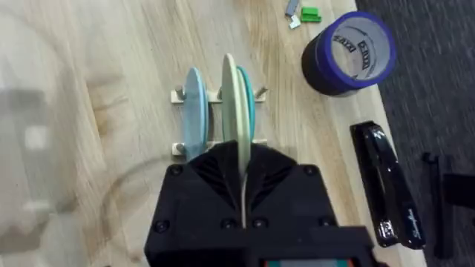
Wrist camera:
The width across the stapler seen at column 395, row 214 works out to 2.3 in.
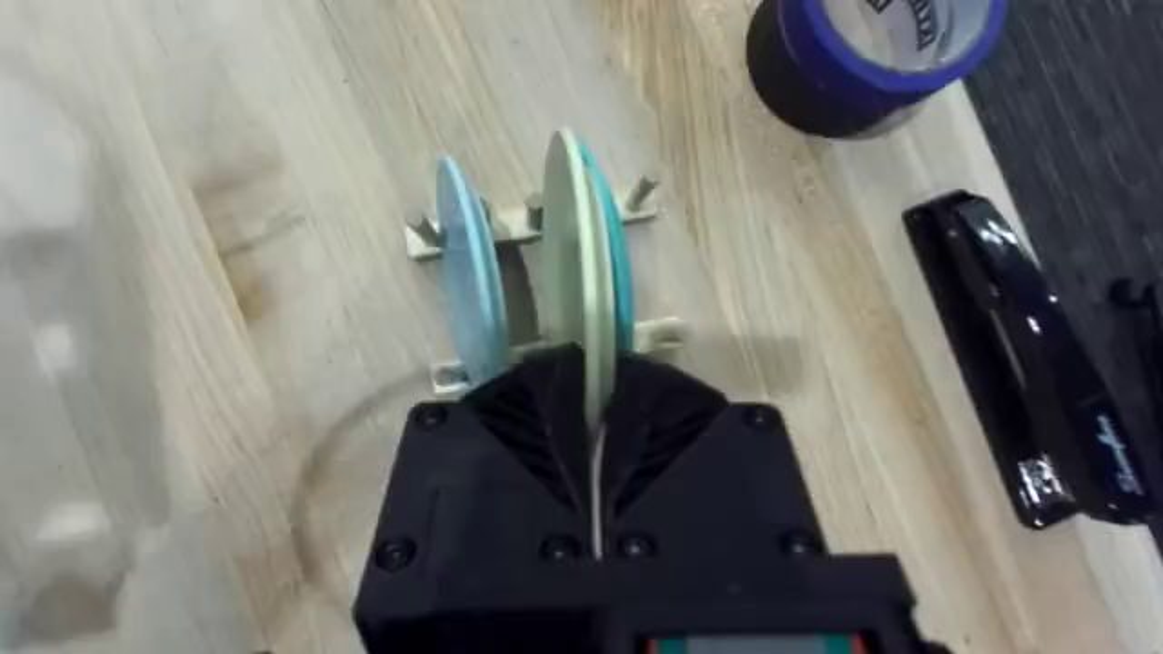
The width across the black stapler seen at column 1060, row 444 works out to 2.3 in.
